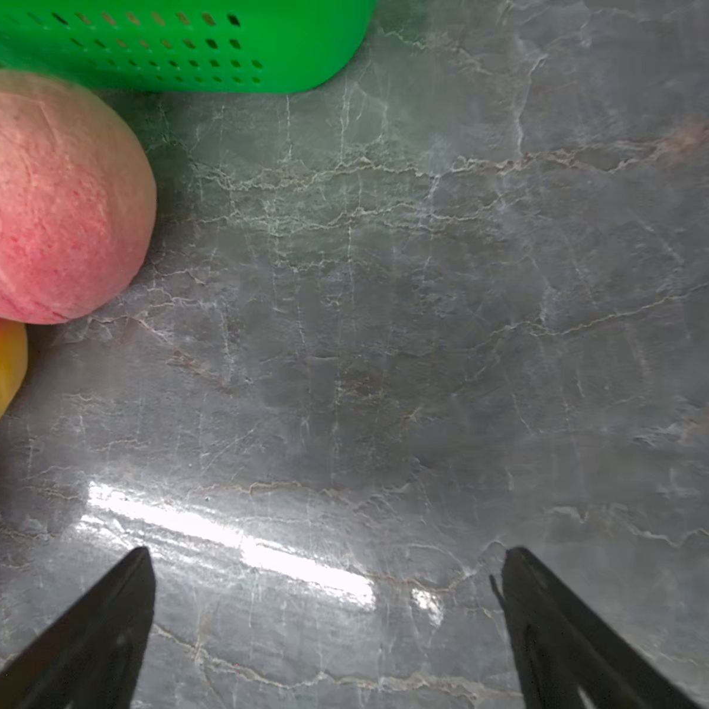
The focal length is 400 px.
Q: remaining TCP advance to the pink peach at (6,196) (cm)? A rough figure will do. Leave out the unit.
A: 5
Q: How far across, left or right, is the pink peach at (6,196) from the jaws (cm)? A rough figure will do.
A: 9 to the left
